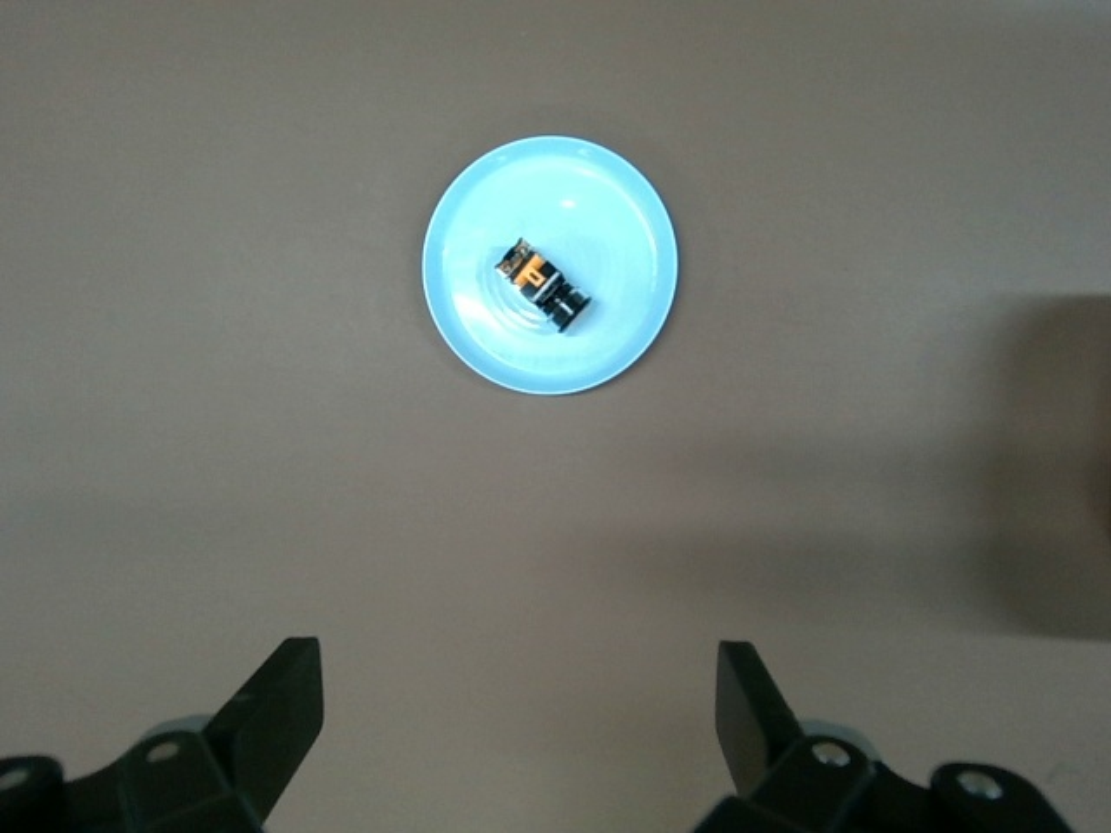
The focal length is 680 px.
**Question:** how far is it the light-blue plate at [471, 330] to the orange switch at [544, 288]
[inches]
**Answer:** 2.8

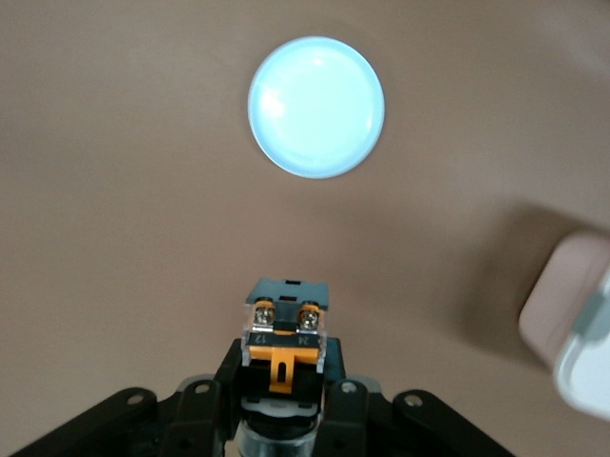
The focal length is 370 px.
**Question:** how far is it the orange switch at [284, 344] to the light-blue plate at [316, 107]
[inches]
**Answer:** 17.8

